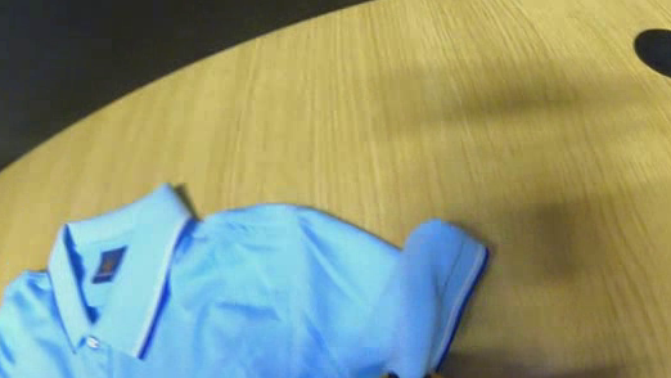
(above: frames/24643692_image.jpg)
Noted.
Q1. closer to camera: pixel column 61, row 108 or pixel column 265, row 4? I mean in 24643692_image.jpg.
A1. Pixel column 265, row 4

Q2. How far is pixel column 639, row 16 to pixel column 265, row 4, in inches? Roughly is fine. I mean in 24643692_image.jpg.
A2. Approx. 11 inches

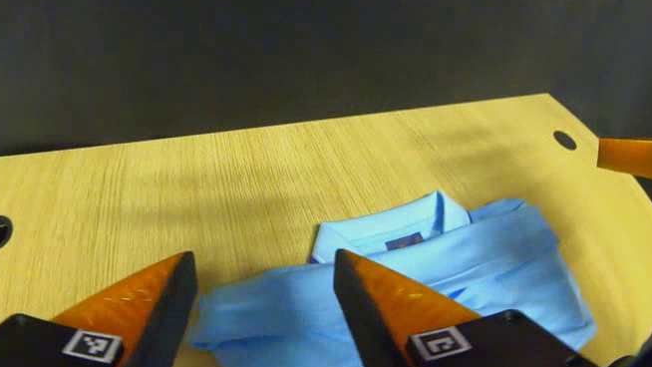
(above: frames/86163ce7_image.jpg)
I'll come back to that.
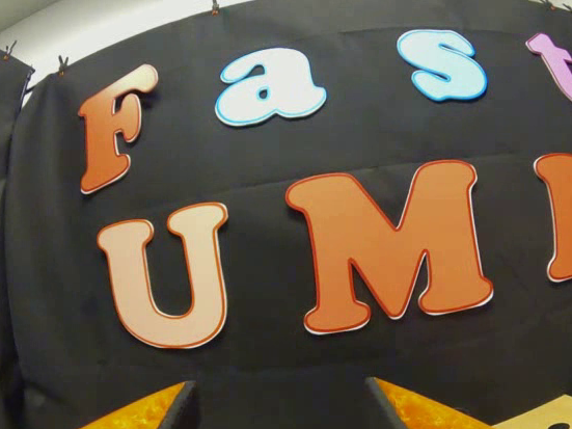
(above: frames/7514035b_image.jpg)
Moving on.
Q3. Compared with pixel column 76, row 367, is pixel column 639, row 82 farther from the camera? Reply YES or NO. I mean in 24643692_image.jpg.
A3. NO

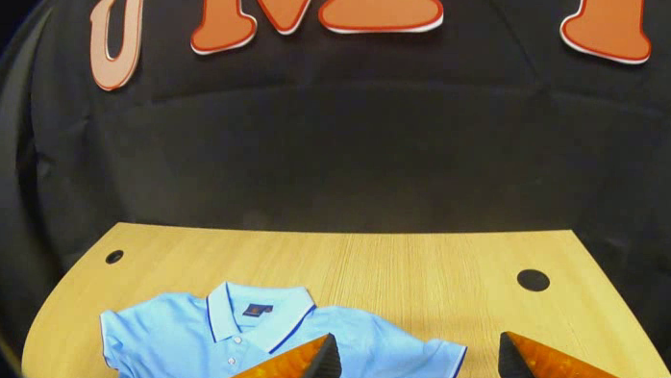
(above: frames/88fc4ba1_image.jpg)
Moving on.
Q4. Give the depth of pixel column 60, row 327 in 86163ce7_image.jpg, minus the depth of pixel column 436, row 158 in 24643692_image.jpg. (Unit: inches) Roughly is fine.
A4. -6 inches

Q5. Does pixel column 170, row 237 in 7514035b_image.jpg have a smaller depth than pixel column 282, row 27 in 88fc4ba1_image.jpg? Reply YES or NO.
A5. NO

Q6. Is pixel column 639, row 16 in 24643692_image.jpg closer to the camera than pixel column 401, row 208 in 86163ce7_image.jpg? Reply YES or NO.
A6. YES

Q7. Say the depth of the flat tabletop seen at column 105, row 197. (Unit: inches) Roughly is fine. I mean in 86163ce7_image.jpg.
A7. Approx. 11 inches

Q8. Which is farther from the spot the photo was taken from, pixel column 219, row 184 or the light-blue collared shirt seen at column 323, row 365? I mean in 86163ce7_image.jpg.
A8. Pixel column 219, row 184

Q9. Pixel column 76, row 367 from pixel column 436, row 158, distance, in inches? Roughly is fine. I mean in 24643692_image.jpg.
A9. Approx. 11 inches

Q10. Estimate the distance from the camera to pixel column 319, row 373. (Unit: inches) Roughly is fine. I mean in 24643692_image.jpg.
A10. Approx. 7 inches

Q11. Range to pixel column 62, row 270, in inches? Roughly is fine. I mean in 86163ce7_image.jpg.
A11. Approx. 8 inches

